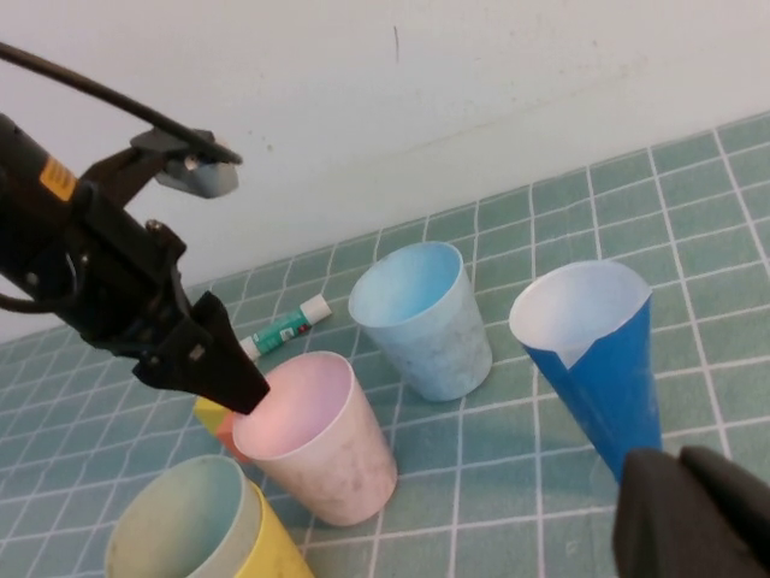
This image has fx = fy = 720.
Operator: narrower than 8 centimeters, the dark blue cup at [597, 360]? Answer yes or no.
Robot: yes
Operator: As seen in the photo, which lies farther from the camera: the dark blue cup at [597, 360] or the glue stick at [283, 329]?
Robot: glue stick
